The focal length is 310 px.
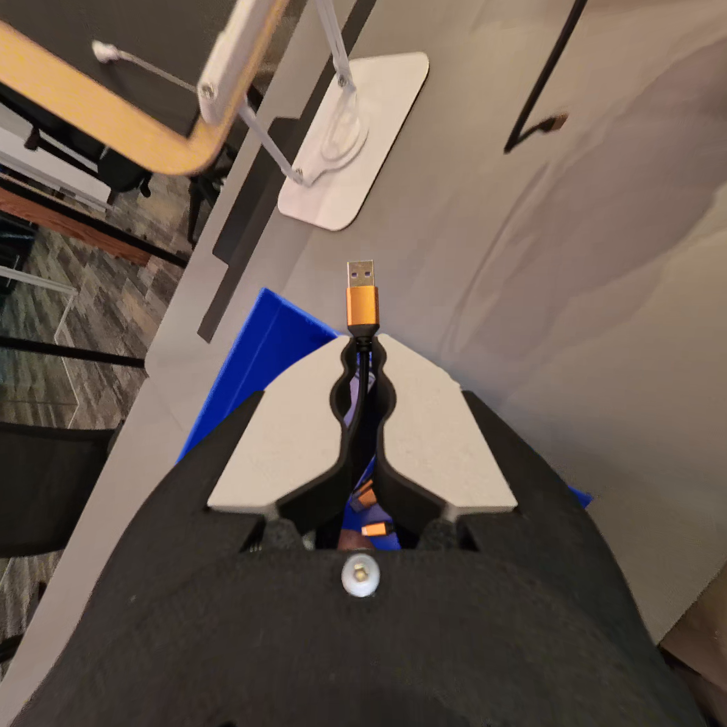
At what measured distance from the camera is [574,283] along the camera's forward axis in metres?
0.244

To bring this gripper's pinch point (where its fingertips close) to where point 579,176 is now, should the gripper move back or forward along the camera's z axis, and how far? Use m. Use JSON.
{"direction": "forward", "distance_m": 0.113}

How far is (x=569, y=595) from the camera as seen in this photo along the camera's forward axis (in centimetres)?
5.0

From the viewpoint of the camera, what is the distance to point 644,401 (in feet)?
0.690

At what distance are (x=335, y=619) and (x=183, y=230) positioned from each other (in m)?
2.650

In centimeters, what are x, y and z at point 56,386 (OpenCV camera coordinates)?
(-303.6, 23.0, 301.8)

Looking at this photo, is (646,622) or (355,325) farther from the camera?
(646,622)

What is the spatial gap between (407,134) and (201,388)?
1.522 feet

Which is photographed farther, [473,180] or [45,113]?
[45,113]

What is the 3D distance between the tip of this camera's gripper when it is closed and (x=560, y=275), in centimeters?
20.4

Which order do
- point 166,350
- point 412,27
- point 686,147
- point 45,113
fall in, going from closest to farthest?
point 686,147 < point 412,27 < point 166,350 < point 45,113

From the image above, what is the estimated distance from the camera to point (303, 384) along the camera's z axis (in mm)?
97

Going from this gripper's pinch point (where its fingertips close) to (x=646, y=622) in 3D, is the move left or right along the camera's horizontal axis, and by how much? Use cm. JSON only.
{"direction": "right", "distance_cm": 17.8}

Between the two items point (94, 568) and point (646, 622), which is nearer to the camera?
point (646, 622)

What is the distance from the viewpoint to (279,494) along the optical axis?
0.212 ft

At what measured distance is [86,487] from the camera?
88.9cm

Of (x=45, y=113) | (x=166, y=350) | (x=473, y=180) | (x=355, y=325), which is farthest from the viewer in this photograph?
(x=45, y=113)

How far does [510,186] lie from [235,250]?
0.422 meters

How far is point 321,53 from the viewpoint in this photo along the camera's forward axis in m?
0.479

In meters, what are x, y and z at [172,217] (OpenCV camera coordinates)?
(-1.443, -1.098, 2.299)

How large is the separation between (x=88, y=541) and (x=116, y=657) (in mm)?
867

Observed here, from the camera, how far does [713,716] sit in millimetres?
225

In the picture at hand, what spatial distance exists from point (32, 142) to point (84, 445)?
4.477 feet

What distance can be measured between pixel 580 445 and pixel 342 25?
650 mm

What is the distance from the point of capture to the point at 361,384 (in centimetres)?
13.7

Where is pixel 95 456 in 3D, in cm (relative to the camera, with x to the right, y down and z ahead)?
(-75.5, 26.1, 86.0)

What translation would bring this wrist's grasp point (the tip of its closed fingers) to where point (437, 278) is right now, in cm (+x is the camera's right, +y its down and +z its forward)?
(7.5, -7.6, 16.6)
